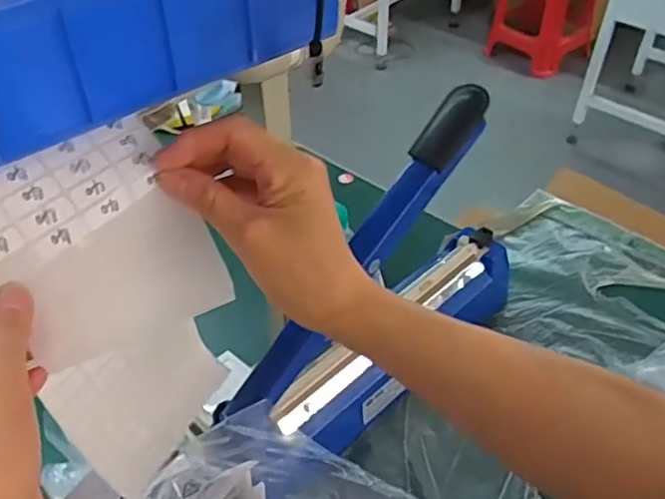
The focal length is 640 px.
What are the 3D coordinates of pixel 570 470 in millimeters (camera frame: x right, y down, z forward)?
(111, 103, 307)

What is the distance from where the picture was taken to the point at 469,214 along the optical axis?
1078mm

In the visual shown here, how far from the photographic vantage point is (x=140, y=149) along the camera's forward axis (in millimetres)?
313

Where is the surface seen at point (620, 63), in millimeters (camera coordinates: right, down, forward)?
(746, -482, 1718)

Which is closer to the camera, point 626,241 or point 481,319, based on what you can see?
point 481,319

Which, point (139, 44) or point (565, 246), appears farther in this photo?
point (565, 246)

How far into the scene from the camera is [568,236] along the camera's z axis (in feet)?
2.60

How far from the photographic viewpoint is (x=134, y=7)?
27.3 centimetres

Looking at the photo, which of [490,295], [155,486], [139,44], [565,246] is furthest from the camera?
[565,246]

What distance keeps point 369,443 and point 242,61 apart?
1.392 ft

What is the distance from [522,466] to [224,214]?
19.0cm

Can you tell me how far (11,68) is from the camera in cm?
25.5

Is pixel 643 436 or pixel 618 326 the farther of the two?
pixel 618 326

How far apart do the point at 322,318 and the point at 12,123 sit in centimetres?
16.4

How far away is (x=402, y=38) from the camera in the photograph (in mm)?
2020

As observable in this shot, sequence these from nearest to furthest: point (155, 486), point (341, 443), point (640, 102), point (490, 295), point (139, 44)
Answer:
point (139, 44), point (155, 486), point (341, 443), point (490, 295), point (640, 102)

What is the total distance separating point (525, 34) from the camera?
5.928ft

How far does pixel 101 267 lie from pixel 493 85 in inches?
63.10

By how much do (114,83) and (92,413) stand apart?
0.19 meters

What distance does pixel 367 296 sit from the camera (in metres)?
0.31

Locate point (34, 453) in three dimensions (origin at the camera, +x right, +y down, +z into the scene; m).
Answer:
(-0.113, 0.077, 0.238)

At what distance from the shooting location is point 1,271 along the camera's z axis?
0.28 m

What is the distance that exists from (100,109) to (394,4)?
1.85m
